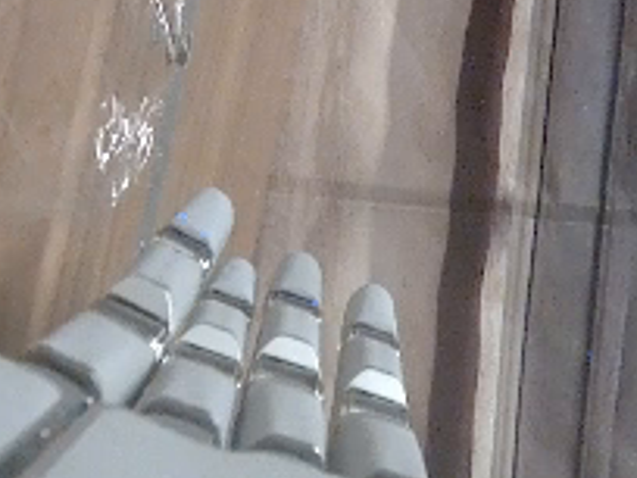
What distance is point x=229, y=64 from the camera at?
=> around 15.3 inches
Quick one: depth of point x=423, y=370?
=> around 20.9 inches
How far apart are point x=498, y=470 and point x=551, y=126 in real space, point to point?
=> around 9.7 inches
